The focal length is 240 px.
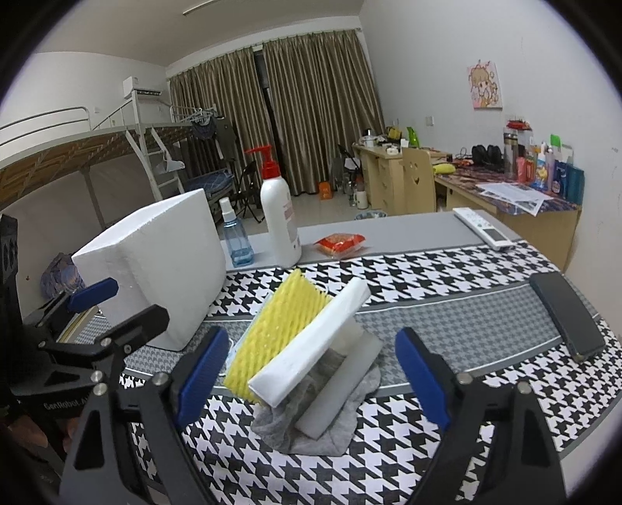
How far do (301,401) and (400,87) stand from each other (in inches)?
120.87

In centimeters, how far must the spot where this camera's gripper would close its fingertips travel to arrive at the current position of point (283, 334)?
5.9

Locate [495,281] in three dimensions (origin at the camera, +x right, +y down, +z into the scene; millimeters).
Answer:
(264, 24, 268)

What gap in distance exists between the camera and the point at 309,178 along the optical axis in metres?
3.61

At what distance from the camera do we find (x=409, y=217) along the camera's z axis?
49.3 cm

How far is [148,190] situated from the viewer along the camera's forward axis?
266.2 cm

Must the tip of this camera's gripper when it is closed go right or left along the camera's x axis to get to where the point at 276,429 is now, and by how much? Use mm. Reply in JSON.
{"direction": "left", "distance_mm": 25}

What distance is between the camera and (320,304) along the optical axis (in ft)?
0.66

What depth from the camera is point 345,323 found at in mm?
166

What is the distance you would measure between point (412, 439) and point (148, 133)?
8.535 feet

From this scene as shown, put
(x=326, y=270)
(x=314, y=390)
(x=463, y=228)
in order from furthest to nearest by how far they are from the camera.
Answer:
(x=463, y=228) → (x=326, y=270) → (x=314, y=390)

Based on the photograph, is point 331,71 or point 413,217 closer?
point 413,217

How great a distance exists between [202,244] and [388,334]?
0.27 meters

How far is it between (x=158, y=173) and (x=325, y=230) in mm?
1992

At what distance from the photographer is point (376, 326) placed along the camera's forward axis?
0.25m

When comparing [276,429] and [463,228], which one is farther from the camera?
[463,228]

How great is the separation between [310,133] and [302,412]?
3790mm

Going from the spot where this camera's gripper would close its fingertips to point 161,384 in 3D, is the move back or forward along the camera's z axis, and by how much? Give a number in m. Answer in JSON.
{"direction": "back", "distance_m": 0.065}

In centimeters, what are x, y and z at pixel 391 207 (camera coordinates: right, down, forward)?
(65.5, -46.7, 183.2)

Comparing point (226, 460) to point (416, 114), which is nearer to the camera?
point (226, 460)

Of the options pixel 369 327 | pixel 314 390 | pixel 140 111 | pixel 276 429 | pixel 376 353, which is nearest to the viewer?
pixel 276 429

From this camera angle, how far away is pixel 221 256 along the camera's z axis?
37.0cm

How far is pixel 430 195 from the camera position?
949 mm

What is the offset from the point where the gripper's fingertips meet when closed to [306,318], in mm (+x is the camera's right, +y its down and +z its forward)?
(-5, 8, 64)

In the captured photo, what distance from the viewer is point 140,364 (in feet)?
0.80

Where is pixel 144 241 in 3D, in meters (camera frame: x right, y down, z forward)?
(-0.180, -0.025, 0.210)

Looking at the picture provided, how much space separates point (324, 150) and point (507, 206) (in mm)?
3413
